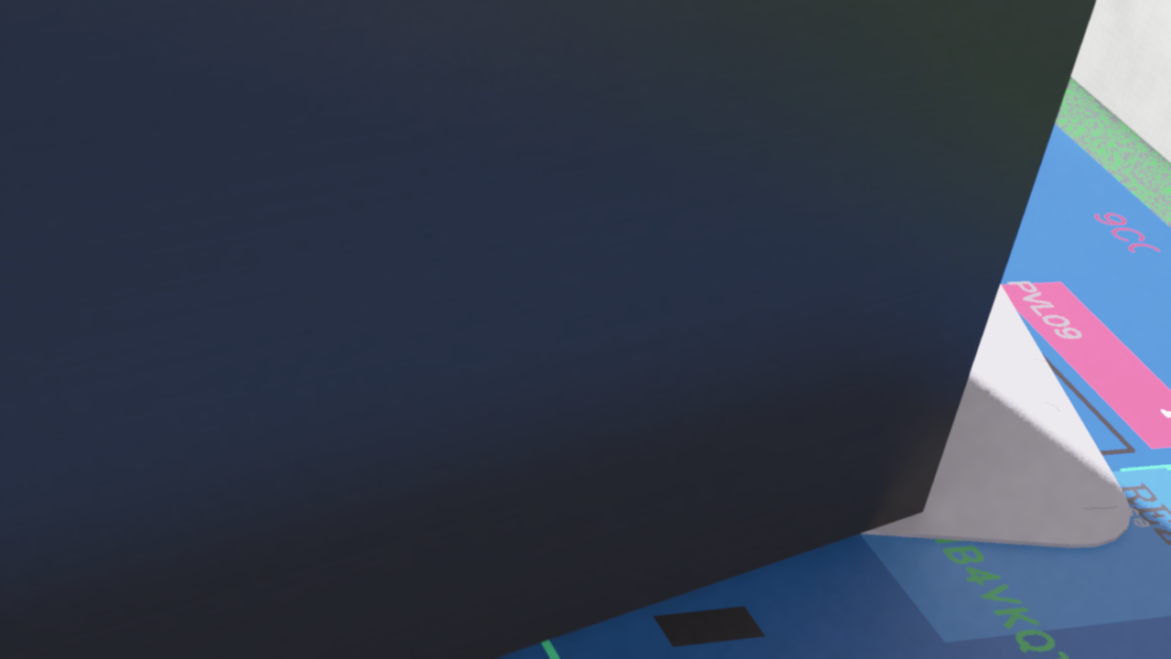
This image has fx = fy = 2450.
(1) What's the distance from my viewpoint to pixel (564, 199) in inches? Answer in JSON.
Solution: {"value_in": 13.0}
(2) Can you tell how far pixel (522, 587) is from the camera in inches? Answer in JSON.
Solution: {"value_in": 14.6}
(3) I wonder if pixel (614, 109) is further away from the camera than pixel (1165, 114). Answer in JSON.
Solution: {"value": false}
(4) If I drew a straight line from pixel (564, 199) to pixel (702, 23), how long would it be in inches? Answer in JSON.
Solution: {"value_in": 1.2}
